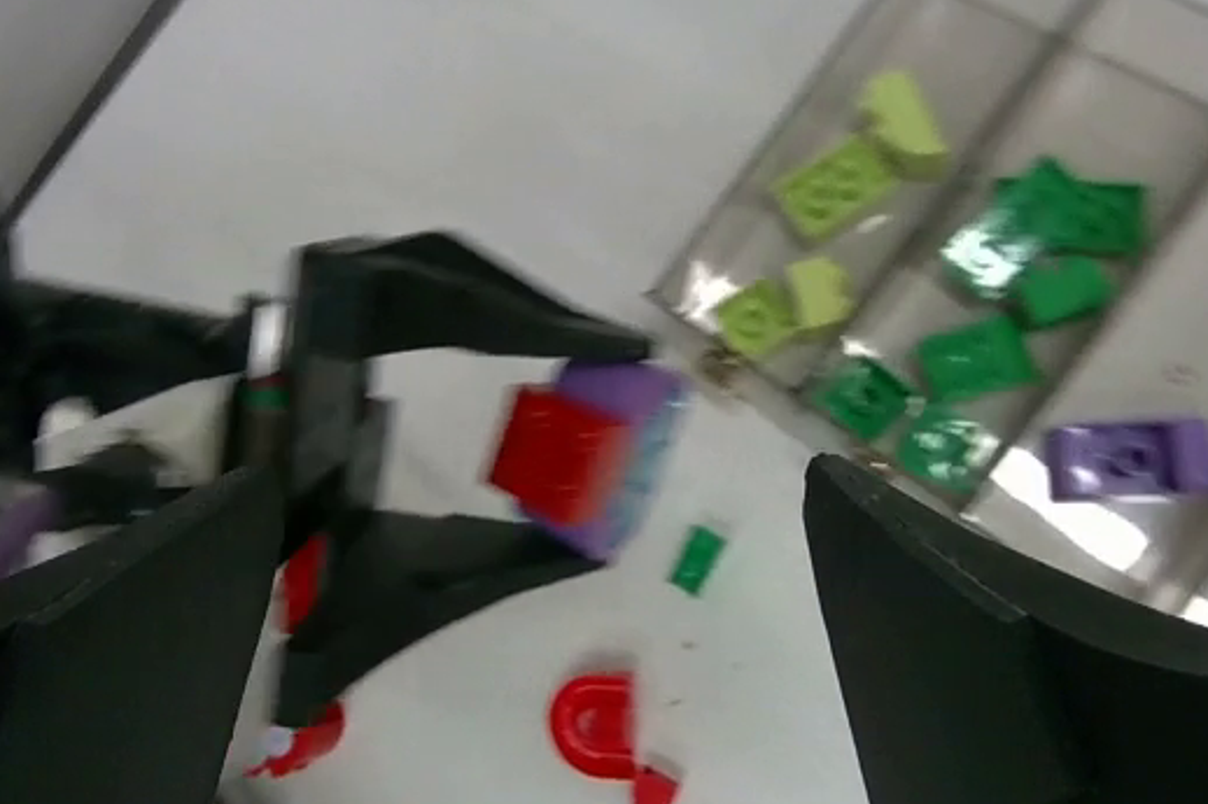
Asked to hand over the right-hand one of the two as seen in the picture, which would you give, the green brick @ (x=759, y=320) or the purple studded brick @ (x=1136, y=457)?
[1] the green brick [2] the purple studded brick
[2]

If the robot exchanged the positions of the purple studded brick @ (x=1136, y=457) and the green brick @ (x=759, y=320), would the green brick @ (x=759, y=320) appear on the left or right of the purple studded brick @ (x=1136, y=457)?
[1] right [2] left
[1]

